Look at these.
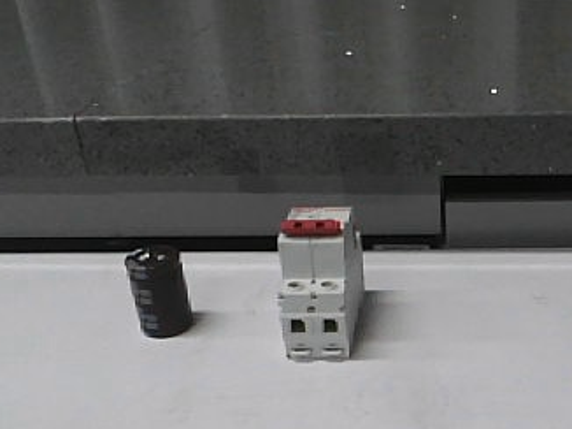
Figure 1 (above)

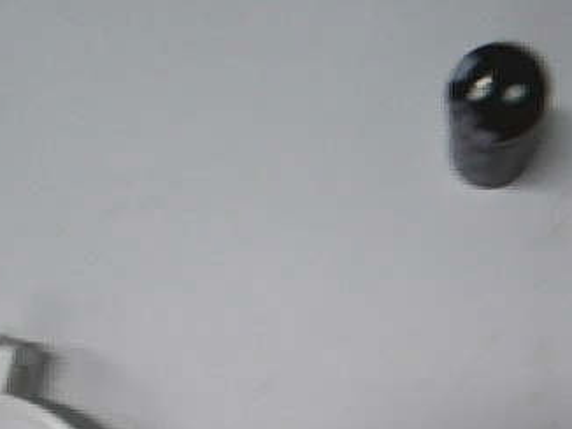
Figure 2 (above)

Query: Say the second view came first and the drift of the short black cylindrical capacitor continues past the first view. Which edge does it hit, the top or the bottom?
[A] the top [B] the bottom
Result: B
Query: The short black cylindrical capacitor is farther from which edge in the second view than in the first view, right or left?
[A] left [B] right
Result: A
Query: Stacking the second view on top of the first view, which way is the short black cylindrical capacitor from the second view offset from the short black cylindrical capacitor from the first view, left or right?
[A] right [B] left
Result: A
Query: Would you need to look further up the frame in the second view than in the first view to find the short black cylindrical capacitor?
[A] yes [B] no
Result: A
